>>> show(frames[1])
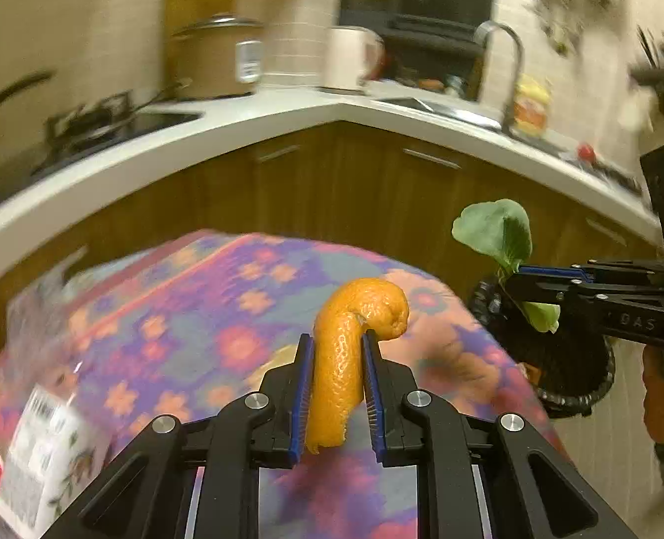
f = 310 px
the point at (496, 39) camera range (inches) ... 31.6
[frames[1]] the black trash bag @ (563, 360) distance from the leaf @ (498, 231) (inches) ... 18.4
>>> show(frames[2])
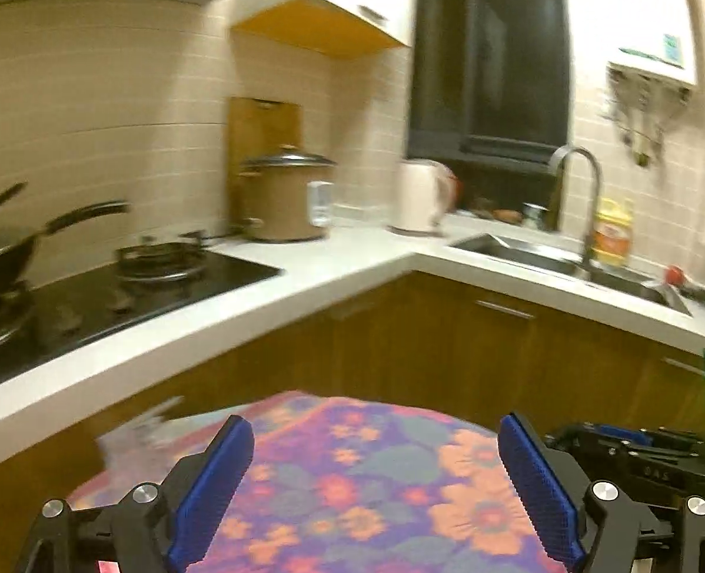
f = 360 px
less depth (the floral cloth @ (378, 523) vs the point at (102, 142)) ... floral cloth @ (378, 523)
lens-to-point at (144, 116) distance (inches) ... 31.8
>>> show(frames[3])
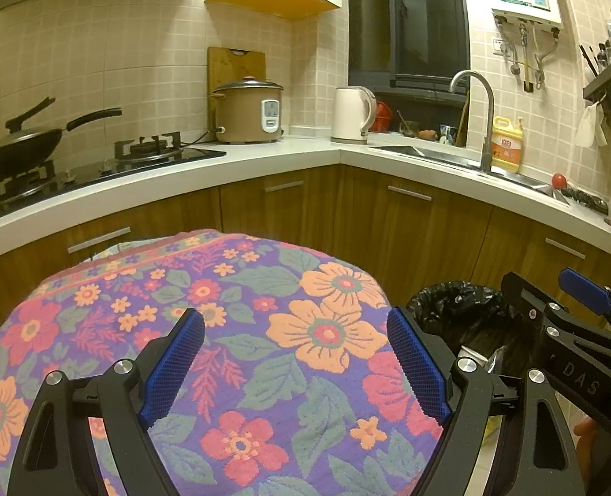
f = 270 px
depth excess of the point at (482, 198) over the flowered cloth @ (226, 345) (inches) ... 13.0
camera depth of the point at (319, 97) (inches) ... 48.6
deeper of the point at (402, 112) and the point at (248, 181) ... point at (402, 112)
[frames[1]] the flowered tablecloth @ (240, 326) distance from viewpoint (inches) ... 10.6
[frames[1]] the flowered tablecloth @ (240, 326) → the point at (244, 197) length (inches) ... 15.0
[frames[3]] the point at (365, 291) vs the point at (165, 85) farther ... point at (165, 85)
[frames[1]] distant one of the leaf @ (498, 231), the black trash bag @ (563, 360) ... black trash bag
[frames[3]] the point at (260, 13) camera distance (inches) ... 38.3
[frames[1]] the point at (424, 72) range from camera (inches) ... 42.3
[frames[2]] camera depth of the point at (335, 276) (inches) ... 27.7
